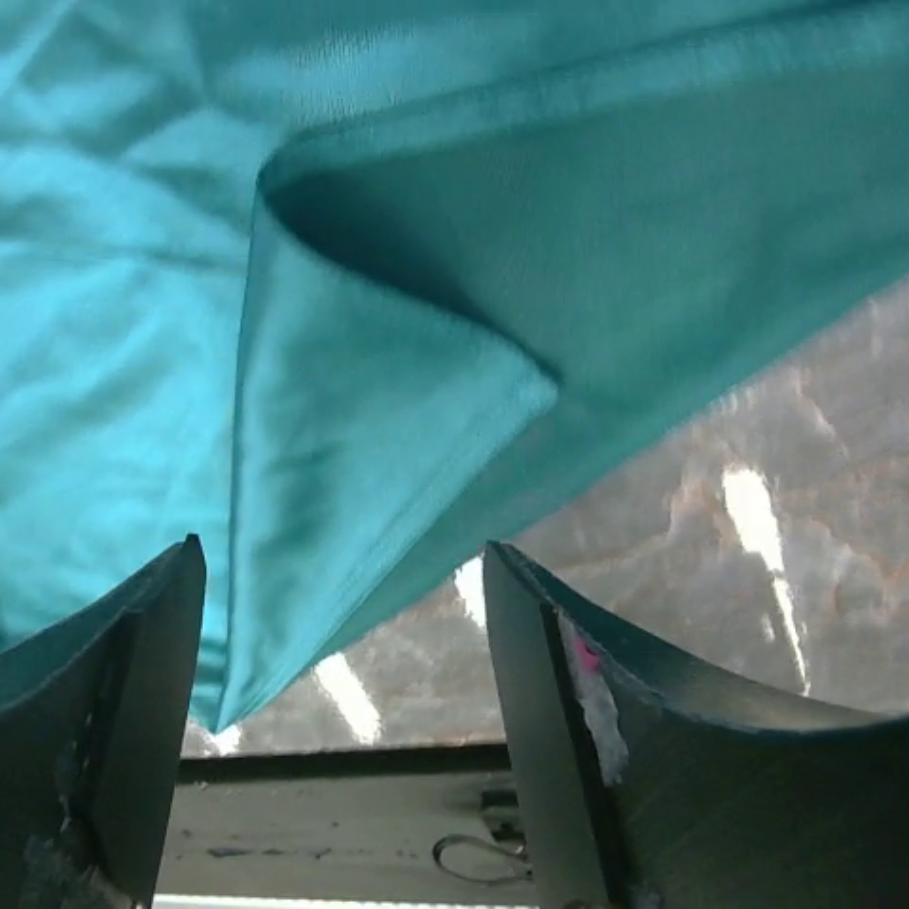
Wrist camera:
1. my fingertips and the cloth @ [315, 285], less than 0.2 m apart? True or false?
true
